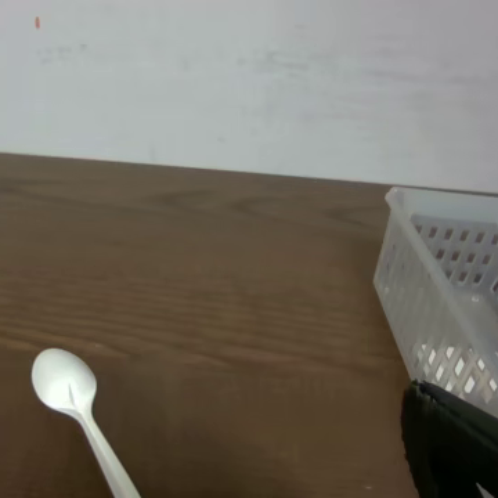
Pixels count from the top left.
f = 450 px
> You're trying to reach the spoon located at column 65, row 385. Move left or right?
left
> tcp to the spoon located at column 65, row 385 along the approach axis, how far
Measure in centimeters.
14.9 cm
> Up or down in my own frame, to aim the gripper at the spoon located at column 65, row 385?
down
